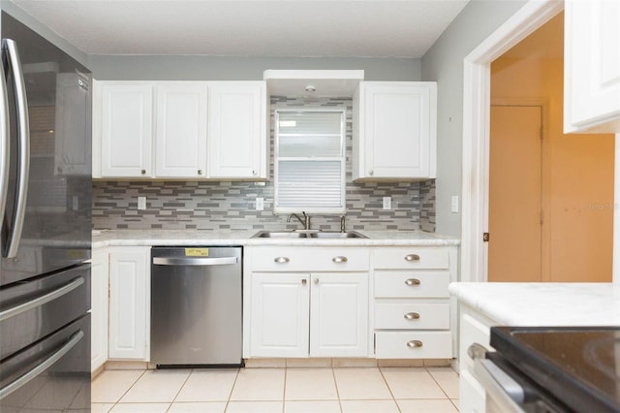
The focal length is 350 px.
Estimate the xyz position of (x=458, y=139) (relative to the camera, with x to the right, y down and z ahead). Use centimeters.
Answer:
(99, -45, 233)

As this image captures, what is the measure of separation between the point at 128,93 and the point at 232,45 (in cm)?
89

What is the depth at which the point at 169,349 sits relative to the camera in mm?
2262

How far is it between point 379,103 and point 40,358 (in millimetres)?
2488

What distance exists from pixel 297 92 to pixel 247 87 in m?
0.48

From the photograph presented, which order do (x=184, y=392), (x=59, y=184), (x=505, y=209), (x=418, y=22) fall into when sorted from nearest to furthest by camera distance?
(x=59, y=184)
(x=184, y=392)
(x=418, y=22)
(x=505, y=209)

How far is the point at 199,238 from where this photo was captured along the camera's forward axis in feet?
7.77

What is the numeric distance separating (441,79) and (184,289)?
2361 millimetres

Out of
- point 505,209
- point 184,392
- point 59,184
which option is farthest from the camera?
point 505,209

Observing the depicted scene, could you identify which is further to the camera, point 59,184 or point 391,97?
point 391,97

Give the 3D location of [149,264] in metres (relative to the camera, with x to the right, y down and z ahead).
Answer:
(-1.05, 0.38, 2.28)

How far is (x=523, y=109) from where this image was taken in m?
2.96

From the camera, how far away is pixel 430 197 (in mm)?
2822

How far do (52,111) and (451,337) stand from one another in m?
2.49

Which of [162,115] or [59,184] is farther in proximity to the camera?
[162,115]

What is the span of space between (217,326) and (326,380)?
0.78 metres

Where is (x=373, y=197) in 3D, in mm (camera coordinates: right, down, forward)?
(562, -81, 3090)

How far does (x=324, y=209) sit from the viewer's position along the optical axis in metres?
3.08

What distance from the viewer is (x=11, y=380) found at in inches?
46.1

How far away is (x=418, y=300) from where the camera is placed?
7.66 ft

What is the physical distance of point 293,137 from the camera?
3.12 metres

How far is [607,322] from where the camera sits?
0.80m

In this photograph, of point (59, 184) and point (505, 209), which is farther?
point (505, 209)
